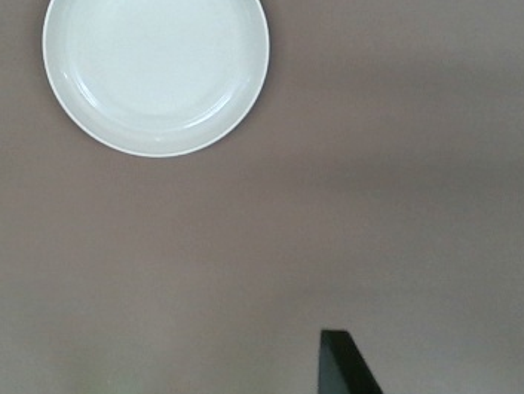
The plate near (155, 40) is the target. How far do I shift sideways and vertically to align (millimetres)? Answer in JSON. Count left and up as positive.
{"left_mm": 21, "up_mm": 101}
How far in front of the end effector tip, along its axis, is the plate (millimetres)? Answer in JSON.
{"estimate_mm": 370}
